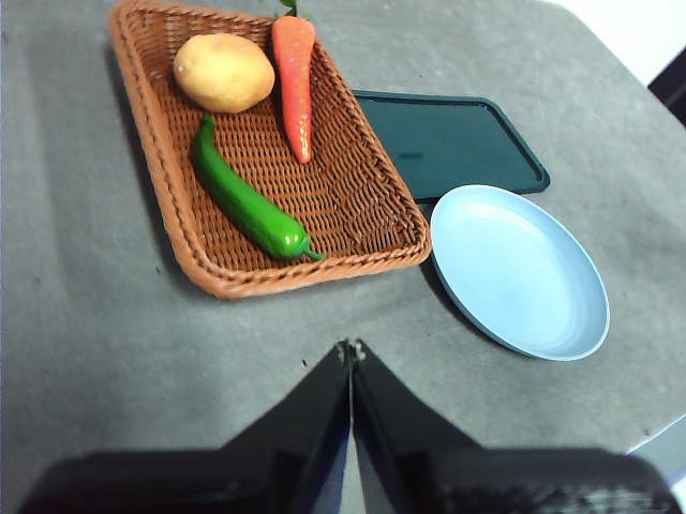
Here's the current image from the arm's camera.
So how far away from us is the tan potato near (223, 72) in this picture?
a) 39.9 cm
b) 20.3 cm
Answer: a) 39.9 cm
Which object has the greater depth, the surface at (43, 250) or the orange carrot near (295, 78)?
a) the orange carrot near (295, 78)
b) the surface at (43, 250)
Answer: a) the orange carrot near (295, 78)
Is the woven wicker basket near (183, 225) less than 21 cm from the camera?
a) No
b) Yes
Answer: a) No
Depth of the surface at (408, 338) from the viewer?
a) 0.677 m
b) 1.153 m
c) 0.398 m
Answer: c) 0.398 m
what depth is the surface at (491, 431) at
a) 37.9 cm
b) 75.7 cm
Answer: a) 37.9 cm
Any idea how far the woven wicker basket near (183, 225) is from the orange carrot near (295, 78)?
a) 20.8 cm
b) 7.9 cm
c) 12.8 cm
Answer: a) 20.8 cm
